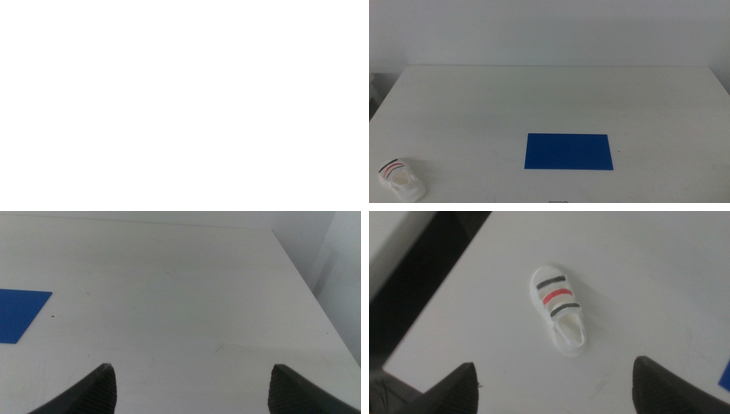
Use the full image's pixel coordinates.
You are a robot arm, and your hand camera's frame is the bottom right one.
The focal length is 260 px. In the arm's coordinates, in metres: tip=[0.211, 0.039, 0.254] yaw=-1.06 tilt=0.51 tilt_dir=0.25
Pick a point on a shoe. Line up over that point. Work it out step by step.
Shoe: pixel (558, 309)
Where the gripper would land: (529, 358)
Offset right in the picture: about 0.033 m
Offset up in the picture: about 0.058 m
Picture right, in the arm's axes = (cos(yaw), sin(yaw)) = (cos(-1.06), sin(-1.06)) = (0.489, -0.872)
Picture up, in the arm's axes = (-sin(yaw), cos(yaw)) = (0.872, 0.489)
Move = offset right * picture right + offset up * picture up = 0.033 * (0.489, -0.872) + 0.058 * (0.872, 0.489) = (0.067, 0.000) m
New position = tip + move = (0.211, 0.039) + (0.067, 0.000) = (0.278, 0.039) m
Distance to move = sqrt(0.067^2 + 0.000^2) = 0.067 m
Lined up to begin with (within 0.02 m)? 0.067 >= 0.02, so no
